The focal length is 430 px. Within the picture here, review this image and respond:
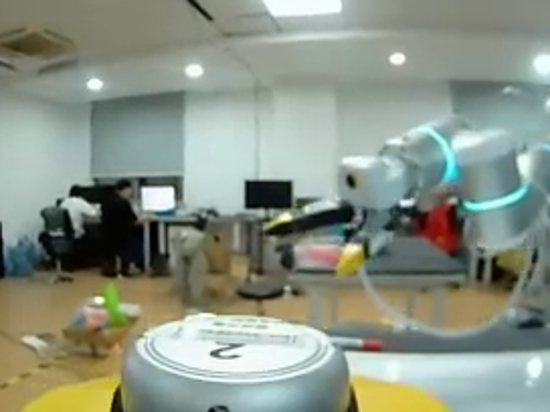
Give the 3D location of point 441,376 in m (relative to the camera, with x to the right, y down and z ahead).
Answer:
(0.263, 0.265, 0.596)

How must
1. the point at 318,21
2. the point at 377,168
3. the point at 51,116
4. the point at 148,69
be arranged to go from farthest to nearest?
the point at 51,116, the point at 148,69, the point at 318,21, the point at 377,168

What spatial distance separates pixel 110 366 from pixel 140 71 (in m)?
3.42

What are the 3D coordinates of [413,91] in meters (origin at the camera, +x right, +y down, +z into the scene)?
(1.675, -1.353, 4.830)

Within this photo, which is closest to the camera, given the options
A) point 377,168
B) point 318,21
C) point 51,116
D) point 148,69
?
point 377,168

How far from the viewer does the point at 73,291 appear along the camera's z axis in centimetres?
402.0

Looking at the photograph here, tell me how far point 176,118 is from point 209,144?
1.819 ft

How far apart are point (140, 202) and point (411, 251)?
12.422ft

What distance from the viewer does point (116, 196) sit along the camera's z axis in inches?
192.96

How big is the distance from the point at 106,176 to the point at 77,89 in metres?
1.22

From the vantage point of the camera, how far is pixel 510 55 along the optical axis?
13.000 feet

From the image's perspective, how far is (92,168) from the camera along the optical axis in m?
5.41

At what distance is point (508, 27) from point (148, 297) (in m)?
4.36

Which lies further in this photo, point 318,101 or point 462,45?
point 318,101

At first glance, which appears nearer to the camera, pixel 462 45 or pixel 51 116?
pixel 462 45

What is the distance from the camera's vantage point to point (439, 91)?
4.79 metres

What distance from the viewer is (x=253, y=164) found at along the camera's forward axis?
5.09m

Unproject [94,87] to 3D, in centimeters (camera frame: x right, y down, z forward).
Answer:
(-226.2, -149.2, 490.9)

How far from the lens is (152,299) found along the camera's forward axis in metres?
3.82

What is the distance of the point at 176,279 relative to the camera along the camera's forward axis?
3.98 m

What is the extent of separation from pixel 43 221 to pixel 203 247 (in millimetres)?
2542

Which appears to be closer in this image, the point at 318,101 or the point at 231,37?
the point at 231,37

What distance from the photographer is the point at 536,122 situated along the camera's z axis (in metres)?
4.53
